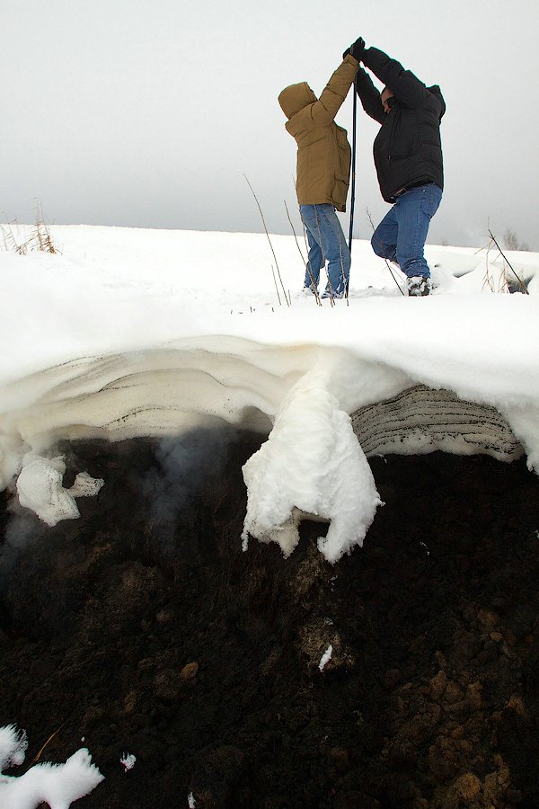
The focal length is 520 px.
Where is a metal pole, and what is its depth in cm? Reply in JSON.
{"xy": [354, 172], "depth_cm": 441.1}
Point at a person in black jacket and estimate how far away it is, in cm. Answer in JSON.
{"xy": [404, 161], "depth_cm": 375.5}
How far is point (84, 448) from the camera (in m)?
3.307
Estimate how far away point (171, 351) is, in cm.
296.7
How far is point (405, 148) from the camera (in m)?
3.750
